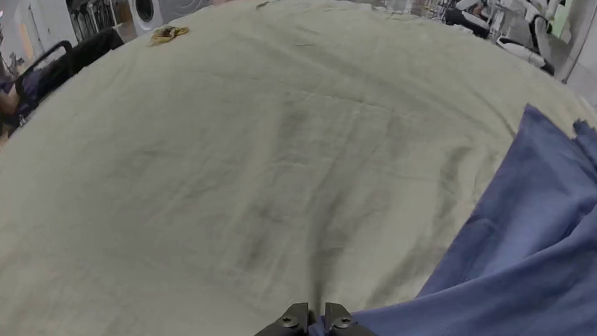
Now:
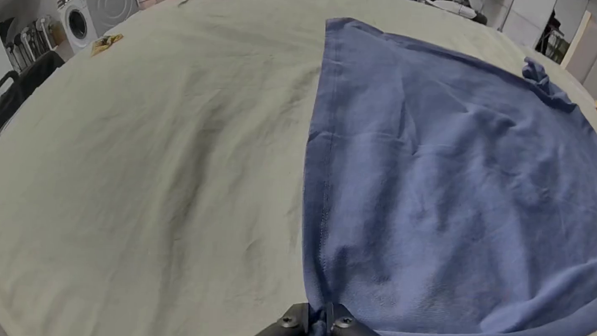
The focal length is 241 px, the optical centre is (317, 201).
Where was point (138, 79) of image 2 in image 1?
[201, 97]
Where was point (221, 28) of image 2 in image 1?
[315, 46]
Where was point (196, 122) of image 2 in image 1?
[302, 221]
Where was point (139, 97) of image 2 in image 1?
[202, 131]
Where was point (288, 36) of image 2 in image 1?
[408, 80]
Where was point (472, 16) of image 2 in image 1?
[541, 65]
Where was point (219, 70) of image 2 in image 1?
[327, 117]
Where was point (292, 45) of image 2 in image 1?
[418, 97]
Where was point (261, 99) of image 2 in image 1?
[403, 198]
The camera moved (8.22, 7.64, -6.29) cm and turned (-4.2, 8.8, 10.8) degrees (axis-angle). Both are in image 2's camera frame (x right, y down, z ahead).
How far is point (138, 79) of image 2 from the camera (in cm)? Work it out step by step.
In image 1: (201, 97)
Lens distortion: too large to triangulate
Estimated depth ≈ 24.7 cm
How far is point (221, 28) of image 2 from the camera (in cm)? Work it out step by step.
In image 1: (315, 46)
Lens distortion: too large to triangulate
Estimated depth ≈ 33.6 cm
